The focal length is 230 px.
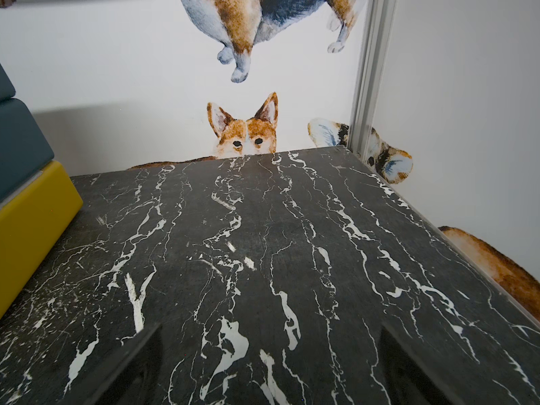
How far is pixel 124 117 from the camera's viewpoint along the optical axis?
43.9 cm

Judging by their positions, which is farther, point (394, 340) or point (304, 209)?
point (304, 209)

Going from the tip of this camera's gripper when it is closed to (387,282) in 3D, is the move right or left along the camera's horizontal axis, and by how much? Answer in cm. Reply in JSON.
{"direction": "right", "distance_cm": 11.9}

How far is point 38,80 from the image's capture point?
0.39m

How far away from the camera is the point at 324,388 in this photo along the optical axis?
6.44 inches

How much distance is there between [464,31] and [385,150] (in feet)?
0.64

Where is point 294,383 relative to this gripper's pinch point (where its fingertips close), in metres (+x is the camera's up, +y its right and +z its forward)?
(-0.074, 0.017, 0.073)

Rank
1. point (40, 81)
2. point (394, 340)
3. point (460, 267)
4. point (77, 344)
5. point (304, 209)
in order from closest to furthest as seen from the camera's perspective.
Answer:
1. point (394, 340)
2. point (77, 344)
3. point (460, 267)
4. point (304, 209)
5. point (40, 81)

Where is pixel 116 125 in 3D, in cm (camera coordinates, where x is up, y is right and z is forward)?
(13.8, -29.6, 44.2)

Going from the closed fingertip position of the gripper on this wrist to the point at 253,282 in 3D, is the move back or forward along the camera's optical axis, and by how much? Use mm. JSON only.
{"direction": "forward", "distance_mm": 142}

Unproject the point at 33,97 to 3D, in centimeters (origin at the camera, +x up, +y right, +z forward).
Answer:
(17.2, -41.3, 40.3)

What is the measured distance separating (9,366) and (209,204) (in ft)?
0.78

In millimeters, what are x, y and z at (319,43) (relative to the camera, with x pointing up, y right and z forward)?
(281, 95, 432)

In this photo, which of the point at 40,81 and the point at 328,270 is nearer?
the point at 328,270

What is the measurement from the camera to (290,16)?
0.41m

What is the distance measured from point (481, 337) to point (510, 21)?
0.29 m

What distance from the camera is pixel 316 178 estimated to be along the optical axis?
0.39 meters

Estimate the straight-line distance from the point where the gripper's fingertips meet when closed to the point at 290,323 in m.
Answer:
0.12

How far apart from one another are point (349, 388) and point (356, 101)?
19.60 inches

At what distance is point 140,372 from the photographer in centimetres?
7.6

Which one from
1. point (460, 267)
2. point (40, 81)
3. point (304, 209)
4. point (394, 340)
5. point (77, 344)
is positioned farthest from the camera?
point (40, 81)

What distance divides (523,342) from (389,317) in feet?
0.34

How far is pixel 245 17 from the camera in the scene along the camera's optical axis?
0.40 metres

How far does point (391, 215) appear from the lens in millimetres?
307

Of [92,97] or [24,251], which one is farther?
[92,97]

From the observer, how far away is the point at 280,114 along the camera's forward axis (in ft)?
1.58

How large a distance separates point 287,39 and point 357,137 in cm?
23.0
